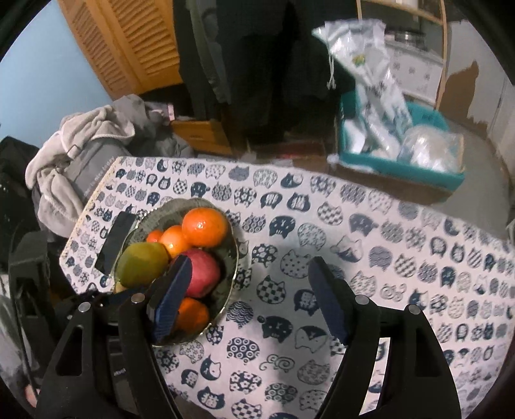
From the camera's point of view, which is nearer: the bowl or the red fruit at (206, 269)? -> red fruit
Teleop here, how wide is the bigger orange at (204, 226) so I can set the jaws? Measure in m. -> 0.064
